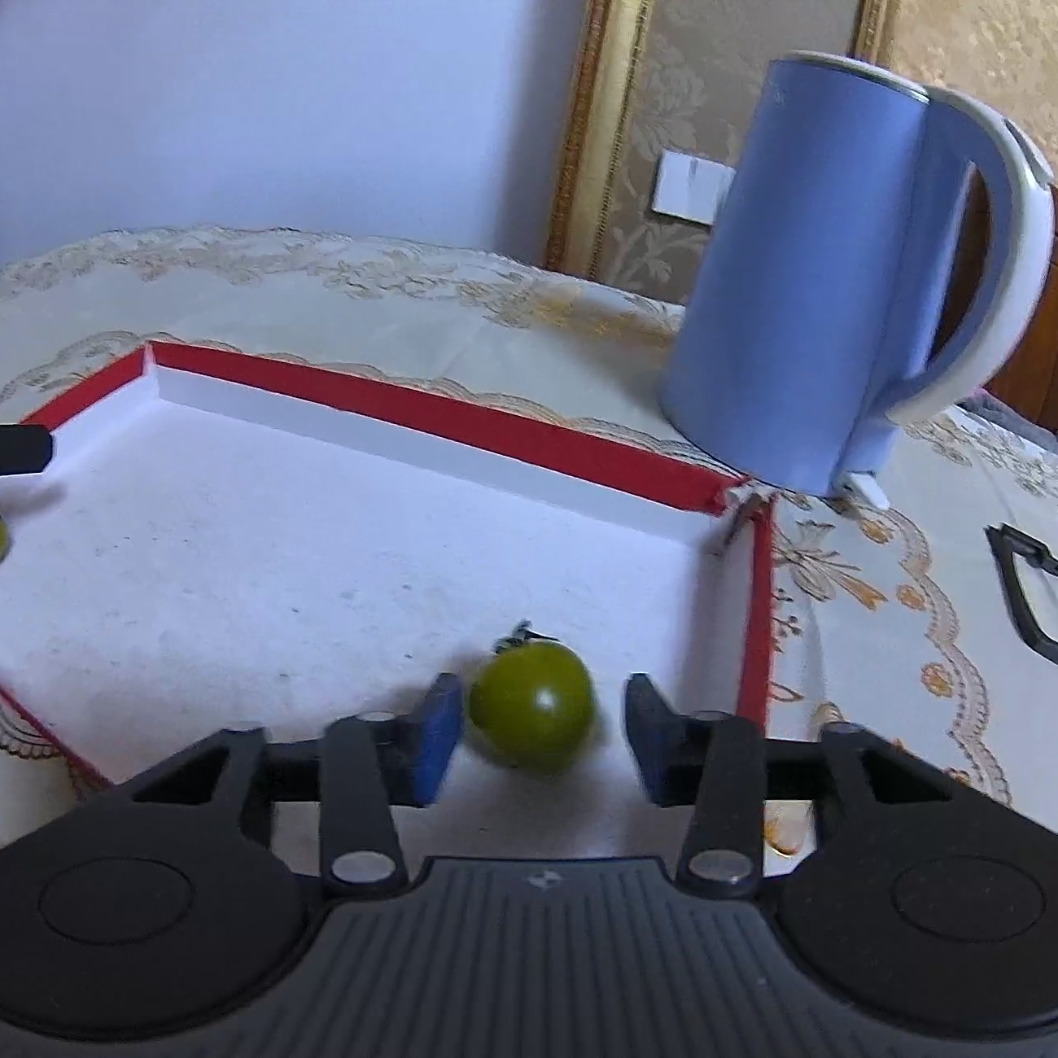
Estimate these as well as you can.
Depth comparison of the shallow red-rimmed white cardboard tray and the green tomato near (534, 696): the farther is the shallow red-rimmed white cardboard tray.
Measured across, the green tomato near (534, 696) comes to 33 millimeters.
